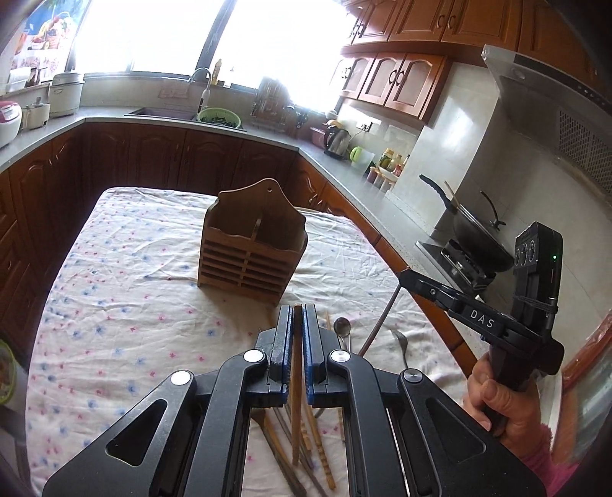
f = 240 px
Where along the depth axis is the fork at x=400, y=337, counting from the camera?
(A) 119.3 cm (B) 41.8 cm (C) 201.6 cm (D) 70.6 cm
(B) 41.8 cm
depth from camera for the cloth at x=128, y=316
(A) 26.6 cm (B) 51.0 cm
(A) 26.6 cm
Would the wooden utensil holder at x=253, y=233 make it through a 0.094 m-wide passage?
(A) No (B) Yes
(A) No
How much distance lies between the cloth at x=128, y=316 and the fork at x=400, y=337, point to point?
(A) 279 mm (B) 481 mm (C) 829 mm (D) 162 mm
(B) 481 mm
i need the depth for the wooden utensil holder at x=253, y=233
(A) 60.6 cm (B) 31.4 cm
(B) 31.4 cm
